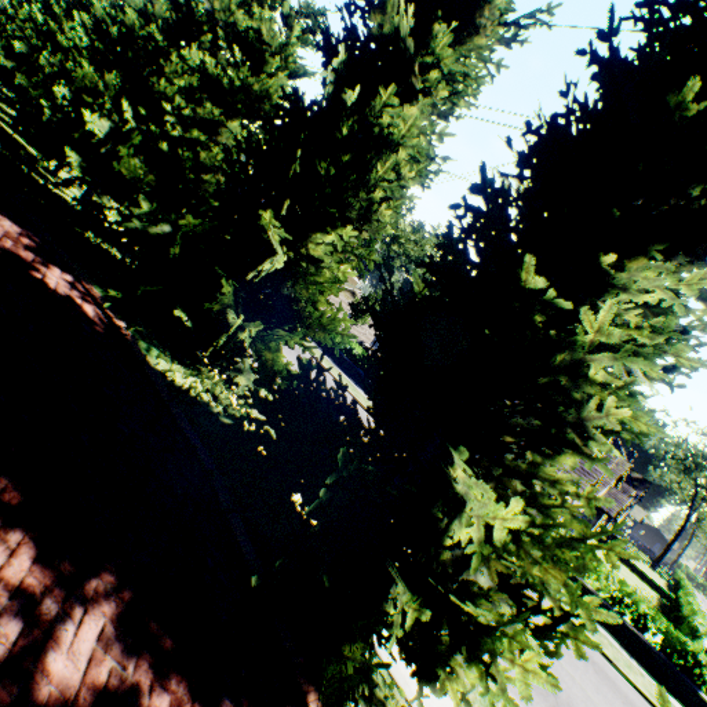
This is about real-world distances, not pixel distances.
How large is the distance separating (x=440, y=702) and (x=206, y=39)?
19271 mm

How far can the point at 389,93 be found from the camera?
7192mm

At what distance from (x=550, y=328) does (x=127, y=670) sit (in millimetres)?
4981

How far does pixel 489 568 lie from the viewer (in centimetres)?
426

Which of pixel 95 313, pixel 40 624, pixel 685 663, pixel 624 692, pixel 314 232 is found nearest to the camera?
pixel 40 624

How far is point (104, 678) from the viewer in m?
3.27

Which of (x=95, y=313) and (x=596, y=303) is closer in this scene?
(x=596, y=303)

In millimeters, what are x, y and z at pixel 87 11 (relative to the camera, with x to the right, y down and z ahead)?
(-18049, -23322, 29026)

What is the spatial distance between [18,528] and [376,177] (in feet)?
22.4

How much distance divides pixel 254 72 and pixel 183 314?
8.69 meters

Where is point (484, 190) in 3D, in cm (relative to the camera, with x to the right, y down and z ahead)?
(148, -185, 482)

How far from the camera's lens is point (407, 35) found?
7180 mm

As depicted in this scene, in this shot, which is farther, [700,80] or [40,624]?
[700,80]

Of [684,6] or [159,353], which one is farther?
[159,353]

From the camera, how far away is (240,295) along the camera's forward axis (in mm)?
8280

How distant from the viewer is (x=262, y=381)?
20.2 ft

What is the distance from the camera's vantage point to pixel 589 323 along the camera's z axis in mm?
3741

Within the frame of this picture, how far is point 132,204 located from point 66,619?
39.0 feet

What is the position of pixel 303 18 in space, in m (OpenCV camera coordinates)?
(-1.42, -9.70, 12.17)

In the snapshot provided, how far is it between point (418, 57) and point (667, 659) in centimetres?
2144

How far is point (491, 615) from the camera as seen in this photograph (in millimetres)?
3937

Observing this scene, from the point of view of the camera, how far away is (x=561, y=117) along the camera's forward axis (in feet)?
15.3

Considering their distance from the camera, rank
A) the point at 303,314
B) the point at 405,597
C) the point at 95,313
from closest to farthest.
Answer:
the point at 405,597 < the point at 95,313 < the point at 303,314
